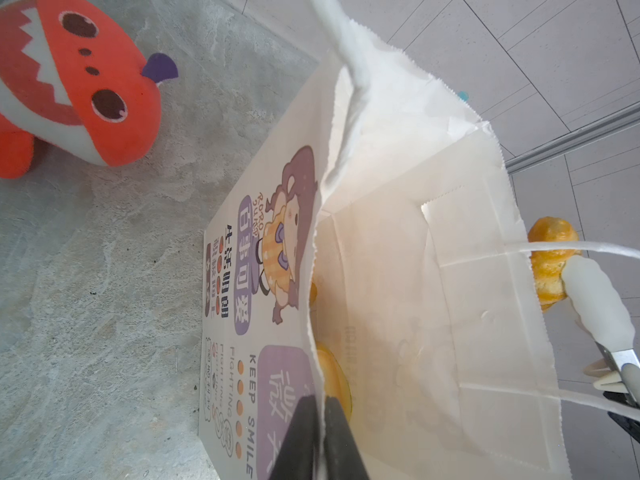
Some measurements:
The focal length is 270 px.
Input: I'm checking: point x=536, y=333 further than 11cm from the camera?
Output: yes
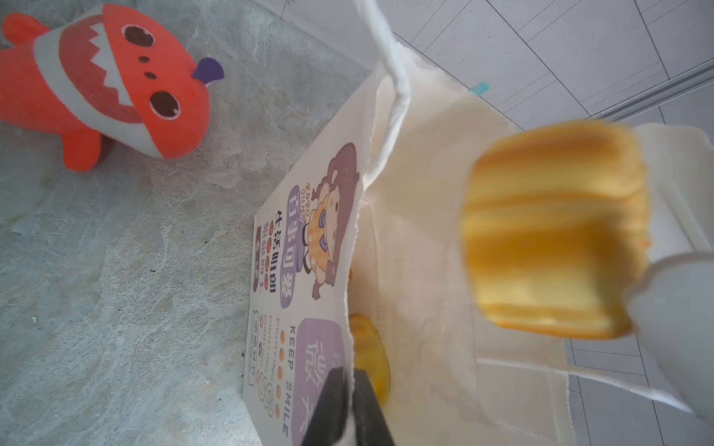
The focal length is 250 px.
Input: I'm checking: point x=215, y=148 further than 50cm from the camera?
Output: no
